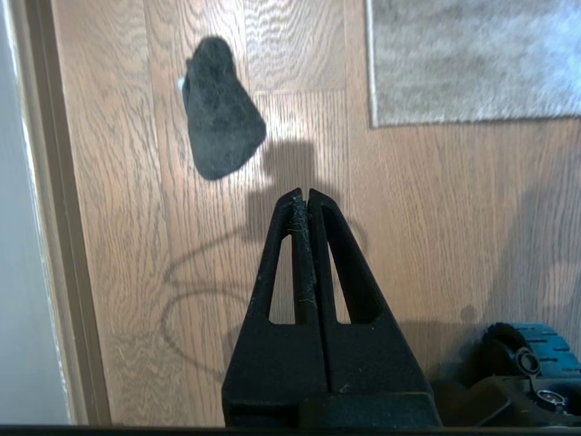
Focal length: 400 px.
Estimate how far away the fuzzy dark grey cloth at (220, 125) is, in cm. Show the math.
Actual size ≈ 14.4 cm
Edges: (190, 59), (240, 167)
Size in the image = √((240 − 190)² + (167 − 59)²) = 119 px
Depth = focal length × actual size / size in the image = 400 × 14.4 / 119 = 48.4 cm
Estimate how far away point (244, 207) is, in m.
0.540
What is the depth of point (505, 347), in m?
0.497
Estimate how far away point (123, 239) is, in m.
0.544
